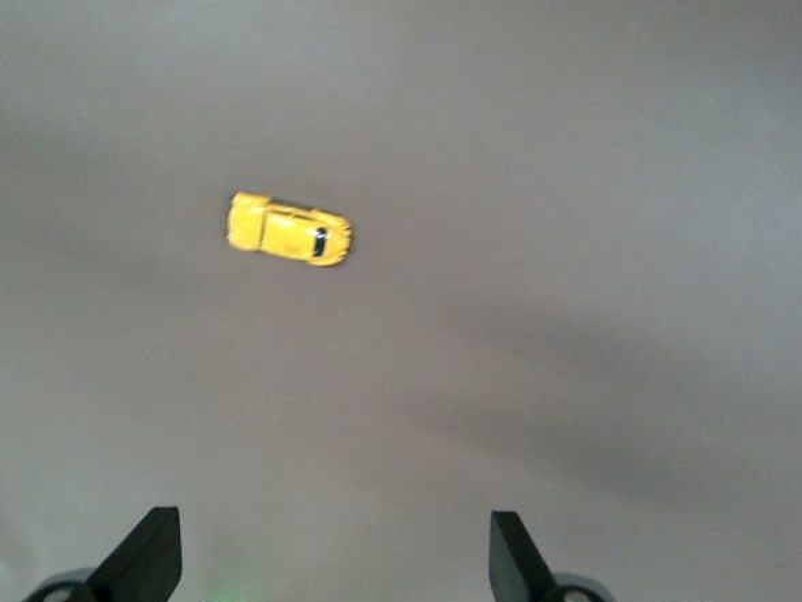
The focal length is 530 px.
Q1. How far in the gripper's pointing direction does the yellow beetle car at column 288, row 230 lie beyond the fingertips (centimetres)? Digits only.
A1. 28.7

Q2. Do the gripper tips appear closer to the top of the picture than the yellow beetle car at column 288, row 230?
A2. no

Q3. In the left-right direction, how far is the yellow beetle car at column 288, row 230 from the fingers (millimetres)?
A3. left by 57

